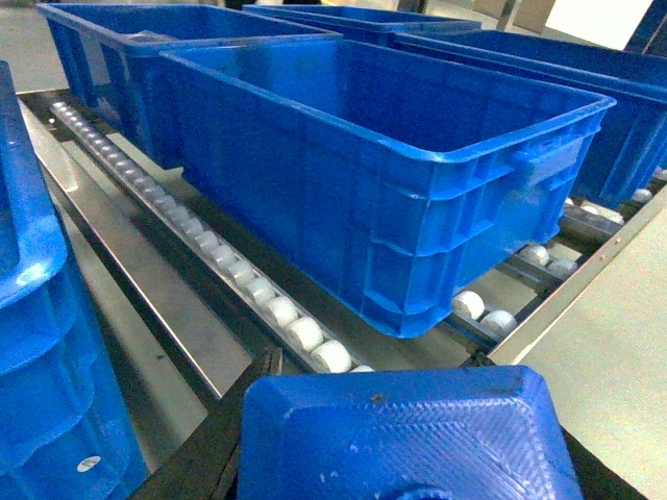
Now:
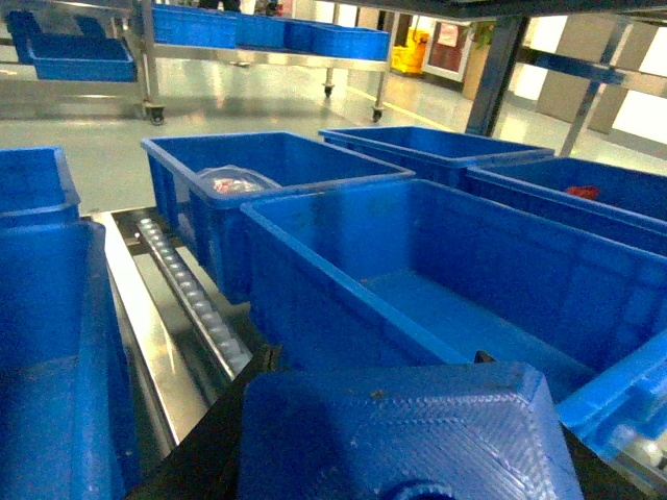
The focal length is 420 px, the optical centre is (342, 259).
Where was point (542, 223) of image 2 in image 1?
[460, 68]
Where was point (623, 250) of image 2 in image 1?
[528, 84]
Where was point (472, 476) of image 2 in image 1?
on the gripper
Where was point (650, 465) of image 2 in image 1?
[541, 264]
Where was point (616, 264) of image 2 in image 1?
[522, 97]
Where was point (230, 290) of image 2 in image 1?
[161, 152]
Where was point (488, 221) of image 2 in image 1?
[412, 74]
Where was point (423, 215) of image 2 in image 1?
[352, 77]
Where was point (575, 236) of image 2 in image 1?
[489, 77]
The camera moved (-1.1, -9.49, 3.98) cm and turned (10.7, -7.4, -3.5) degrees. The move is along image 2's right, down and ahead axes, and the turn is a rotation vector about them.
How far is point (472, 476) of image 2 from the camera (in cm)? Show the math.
Match in image 1: it moves with the camera, so can't triangulate
Depth by eye ≈ 5.9 cm
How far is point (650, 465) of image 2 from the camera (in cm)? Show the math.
Match in image 1: (541, 264)
Lens distortion: small
Without the rotation = (541, 264) rotated by (-10.7, 7.4, 3.5) degrees = (615, 362)
Disparity in y = 362 − 465 = -103 px
Pixels from centre = 362 − 259 = 103 px
Depth = (focal length × move down − pixels from centre × move ahead) / disparity = (420 × (-9.49) − 103 × 3.98) / (-103) = (-3985.8 − 409.94) / (-103) = -4395.74 / (-103) = 42.7 cm
